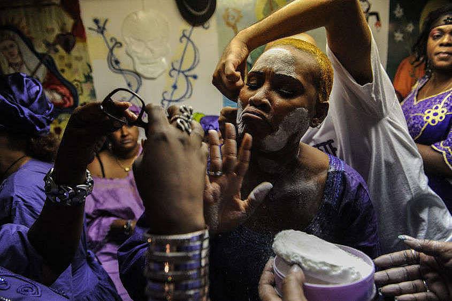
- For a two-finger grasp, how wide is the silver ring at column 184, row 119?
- ~2.7 centimeters.
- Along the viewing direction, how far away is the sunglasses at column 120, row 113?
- ~65.4 centimeters.
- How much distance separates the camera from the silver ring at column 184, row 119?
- ~55.0 centimeters.
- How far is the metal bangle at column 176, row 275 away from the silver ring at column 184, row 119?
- ~18.4 centimeters.
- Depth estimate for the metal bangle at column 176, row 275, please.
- ~52.3 centimeters.
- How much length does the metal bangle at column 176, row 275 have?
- ~7.4 centimeters.
